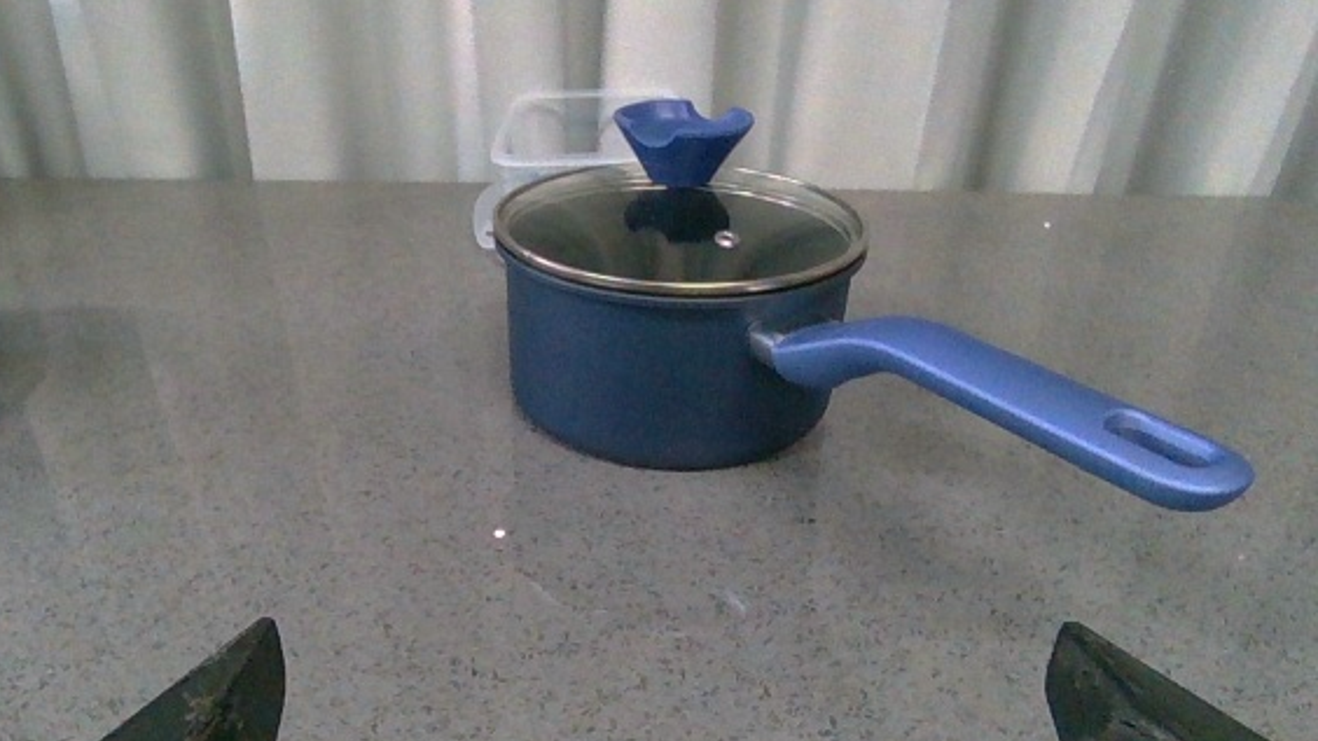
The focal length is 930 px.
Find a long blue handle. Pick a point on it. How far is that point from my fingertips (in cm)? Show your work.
Where the fingertips would meet: pixel (644, 646), depth ≈ 10.0 cm
Long blue handle: pixel (1001, 405), depth ≈ 27.6 cm
Ahead = object depth − fingertip depth = 27.6 − 10.0 = 17.6 cm
Right of the fingertips ≈ 12.0 cm
Down from the fingertips ≈ -3.2 cm
Straight-line distance = √(ahead² + right² + down²) = √(17.6² + 12.0² + (-3.2)²) = 21.5 cm
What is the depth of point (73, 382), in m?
0.494
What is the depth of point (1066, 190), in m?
0.785
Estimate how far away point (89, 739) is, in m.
0.289
